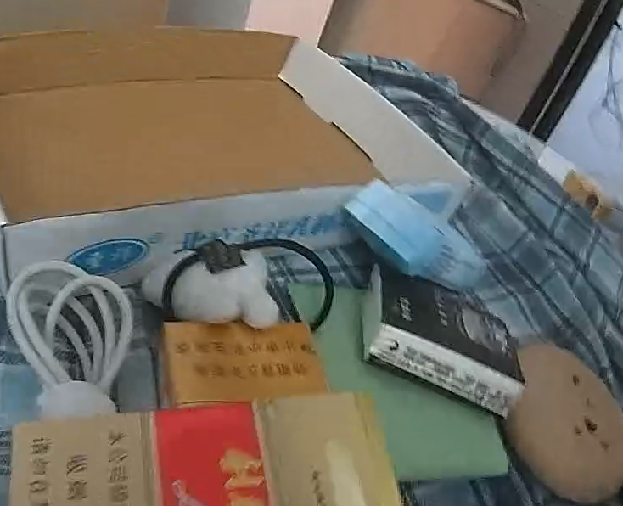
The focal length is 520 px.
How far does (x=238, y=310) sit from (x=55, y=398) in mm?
64

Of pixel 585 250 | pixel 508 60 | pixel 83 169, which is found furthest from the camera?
pixel 508 60

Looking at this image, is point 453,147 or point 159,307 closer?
point 159,307

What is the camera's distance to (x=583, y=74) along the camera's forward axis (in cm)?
176.7

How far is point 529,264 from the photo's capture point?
313mm

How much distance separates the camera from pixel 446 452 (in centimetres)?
17.0

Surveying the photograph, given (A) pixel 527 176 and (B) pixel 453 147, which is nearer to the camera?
(A) pixel 527 176

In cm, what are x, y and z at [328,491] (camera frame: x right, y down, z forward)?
(0.5, 5.0, 10.2)

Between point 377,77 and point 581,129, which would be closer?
point 377,77

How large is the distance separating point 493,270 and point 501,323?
0.093 meters

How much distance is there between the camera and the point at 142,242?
176 mm

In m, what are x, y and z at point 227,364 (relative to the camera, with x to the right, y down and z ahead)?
(-0.025, 0.034, 0.154)

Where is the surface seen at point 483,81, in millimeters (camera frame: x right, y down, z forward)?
(654, -670, 1835)

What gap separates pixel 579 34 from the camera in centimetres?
169.4

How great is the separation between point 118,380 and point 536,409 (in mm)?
164

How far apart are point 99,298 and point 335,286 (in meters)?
0.111

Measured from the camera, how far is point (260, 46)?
35.9 centimetres

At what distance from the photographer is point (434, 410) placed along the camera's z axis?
0.596 feet

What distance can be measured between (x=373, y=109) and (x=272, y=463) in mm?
270

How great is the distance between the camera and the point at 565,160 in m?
0.577

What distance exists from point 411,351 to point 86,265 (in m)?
0.117

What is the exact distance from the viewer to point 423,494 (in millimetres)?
166

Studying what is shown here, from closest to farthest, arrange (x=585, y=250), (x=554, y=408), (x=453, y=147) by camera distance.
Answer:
(x=554, y=408) < (x=585, y=250) < (x=453, y=147)
